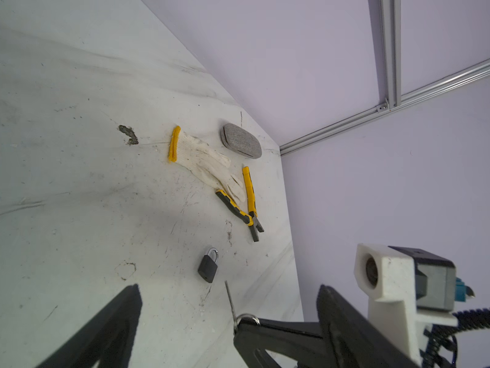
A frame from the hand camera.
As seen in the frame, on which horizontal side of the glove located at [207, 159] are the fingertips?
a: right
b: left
a

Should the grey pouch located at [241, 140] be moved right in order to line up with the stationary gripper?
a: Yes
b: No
b

